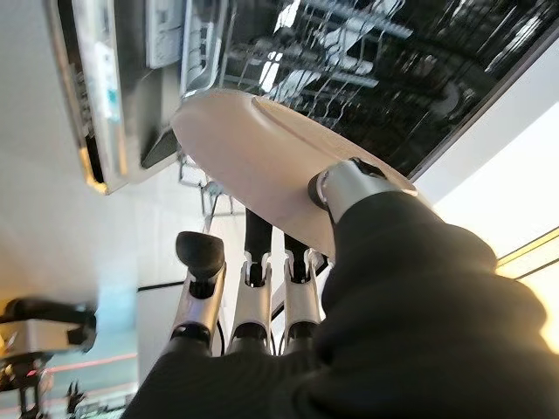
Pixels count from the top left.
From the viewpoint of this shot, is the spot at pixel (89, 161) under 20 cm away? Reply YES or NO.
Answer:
NO.
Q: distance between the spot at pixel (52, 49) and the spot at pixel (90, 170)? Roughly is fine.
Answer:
19 cm.
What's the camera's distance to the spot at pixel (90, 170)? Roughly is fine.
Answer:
44 cm.
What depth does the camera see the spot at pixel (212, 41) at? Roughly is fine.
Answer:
37 cm.
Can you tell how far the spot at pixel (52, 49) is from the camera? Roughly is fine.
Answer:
31 cm.
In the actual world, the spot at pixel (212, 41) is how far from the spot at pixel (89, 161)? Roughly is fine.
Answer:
26 cm.
